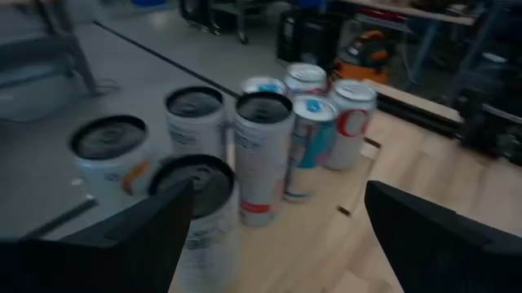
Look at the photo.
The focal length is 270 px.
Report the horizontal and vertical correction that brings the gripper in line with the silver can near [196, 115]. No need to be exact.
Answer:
Left 7 cm, up 1 cm.
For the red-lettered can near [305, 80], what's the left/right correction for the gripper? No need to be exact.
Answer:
Right 5 cm.
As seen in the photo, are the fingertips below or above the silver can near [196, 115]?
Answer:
Below.
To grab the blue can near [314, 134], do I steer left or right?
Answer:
Right.
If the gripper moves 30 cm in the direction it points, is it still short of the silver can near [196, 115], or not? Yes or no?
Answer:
No.
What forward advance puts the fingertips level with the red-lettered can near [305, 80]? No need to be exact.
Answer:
About 27 cm.
